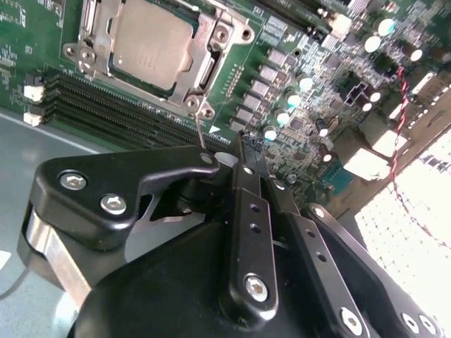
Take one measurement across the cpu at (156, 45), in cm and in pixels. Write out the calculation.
Physical size ~ 4.2 cm
Opposite edges: (117, 30), (187, 57)
Apparent size = sqrt((187 - 117)**2 + (57 - 30)**2) = 75 px
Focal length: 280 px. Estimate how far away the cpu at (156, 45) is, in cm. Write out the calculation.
Depth = focal length * physical size / apparent size = 280 * 4.2 / 75 = 15.7 cm
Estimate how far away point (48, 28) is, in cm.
16.6
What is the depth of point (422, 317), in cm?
8.1
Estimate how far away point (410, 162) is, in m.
0.163
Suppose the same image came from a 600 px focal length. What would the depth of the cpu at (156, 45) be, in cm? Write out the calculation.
Depth = focal length * physical size / apparent size = 600 * 4.2 / 75 = 33.6 cm
